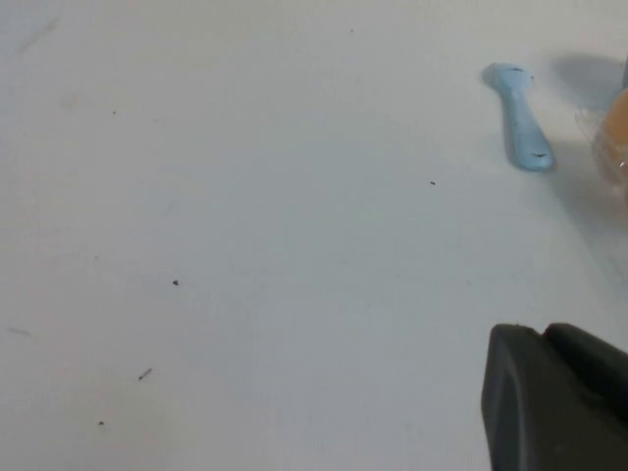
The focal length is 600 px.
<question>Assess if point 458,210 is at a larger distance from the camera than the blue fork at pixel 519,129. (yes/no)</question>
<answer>no</answer>
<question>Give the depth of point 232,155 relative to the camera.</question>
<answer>approx. 35.9 cm</answer>
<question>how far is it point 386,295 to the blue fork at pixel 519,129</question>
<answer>approx. 17.7 cm</answer>
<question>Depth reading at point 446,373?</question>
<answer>approx. 26.3 cm</answer>
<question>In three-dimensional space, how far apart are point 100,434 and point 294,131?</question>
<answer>approx. 21.8 cm</answer>
